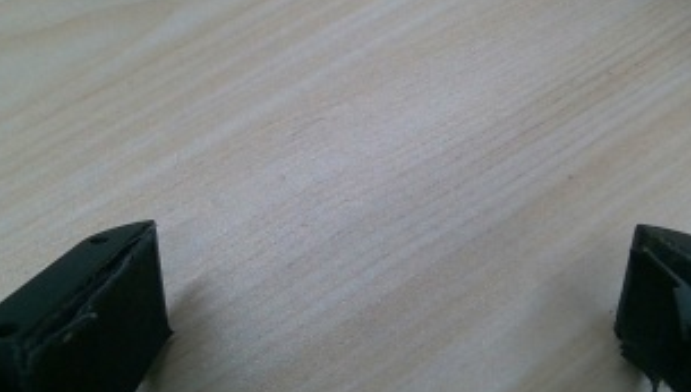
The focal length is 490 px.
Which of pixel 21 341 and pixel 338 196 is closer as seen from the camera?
pixel 21 341

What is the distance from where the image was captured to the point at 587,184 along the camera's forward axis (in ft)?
0.370

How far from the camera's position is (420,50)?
5.25 inches

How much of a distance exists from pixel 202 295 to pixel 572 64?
109 mm

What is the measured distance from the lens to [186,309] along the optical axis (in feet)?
0.326

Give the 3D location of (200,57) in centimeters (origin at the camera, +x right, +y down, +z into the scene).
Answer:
(-3.9, -3.7, 13.3)

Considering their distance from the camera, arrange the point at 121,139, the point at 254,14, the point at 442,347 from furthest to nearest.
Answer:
the point at 254,14 > the point at 121,139 > the point at 442,347

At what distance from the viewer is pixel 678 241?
7.5 centimetres

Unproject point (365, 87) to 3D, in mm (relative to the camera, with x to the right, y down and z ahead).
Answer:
(5, -28, 128)

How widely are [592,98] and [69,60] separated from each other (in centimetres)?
13.7

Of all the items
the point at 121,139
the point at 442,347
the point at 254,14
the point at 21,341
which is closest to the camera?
the point at 21,341

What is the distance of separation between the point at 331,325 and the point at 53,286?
50 millimetres

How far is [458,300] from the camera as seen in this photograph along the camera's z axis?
0.326ft

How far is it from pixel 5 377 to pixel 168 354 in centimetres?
4.1

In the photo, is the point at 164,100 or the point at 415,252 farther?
the point at 164,100

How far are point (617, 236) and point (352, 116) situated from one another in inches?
2.61

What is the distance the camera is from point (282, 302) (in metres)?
0.100

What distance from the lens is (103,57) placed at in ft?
0.438

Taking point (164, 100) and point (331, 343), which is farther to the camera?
point (164, 100)

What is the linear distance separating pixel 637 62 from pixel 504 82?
0.122ft

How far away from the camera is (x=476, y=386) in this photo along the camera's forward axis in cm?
9.1

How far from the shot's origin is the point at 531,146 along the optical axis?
4.65 inches

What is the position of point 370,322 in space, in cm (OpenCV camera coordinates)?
(0.5, 2.5, 9.7)
